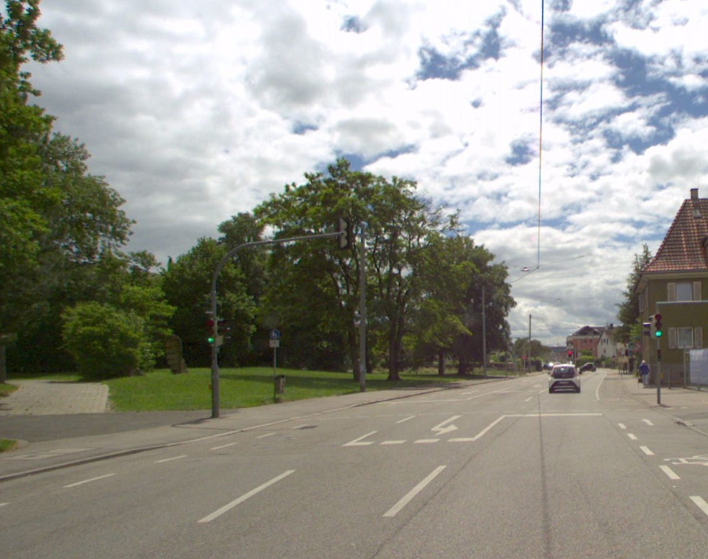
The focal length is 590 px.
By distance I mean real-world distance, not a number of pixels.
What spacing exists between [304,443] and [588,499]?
9013 mm

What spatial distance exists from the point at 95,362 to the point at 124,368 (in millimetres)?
1538

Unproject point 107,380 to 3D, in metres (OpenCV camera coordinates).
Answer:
(-14.47, 6.49, 42.27)

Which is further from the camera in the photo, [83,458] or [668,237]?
[668,237]

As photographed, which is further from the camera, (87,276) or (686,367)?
(87,276)

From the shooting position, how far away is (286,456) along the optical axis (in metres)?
12.0

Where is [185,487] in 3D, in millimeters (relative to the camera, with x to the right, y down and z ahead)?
(-2288, 2974, 9201)

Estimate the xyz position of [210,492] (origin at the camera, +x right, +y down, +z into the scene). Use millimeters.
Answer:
(-1812, 2835, 8480)

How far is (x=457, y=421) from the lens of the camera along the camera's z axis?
16593 mm

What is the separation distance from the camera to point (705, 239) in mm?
31784

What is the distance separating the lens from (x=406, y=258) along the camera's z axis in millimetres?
46062

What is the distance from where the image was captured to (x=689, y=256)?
3291cm

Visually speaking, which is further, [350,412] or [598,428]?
[350,412]

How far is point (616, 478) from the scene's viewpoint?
689cm

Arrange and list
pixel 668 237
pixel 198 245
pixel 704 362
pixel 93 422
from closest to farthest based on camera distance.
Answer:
pixel 93 422, pixel 704 362, pixel 668 237, pixel 198 245

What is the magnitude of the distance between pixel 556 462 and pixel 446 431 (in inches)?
227

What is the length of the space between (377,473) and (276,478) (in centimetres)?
152

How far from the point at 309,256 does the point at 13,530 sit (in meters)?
37.9

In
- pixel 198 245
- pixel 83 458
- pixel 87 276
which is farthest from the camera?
pixel 198 245

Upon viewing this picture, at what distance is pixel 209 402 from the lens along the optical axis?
26.4 metres

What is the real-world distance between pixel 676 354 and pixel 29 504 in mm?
32564

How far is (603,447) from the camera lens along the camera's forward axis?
9881 millimetres

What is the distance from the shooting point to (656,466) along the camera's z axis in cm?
754
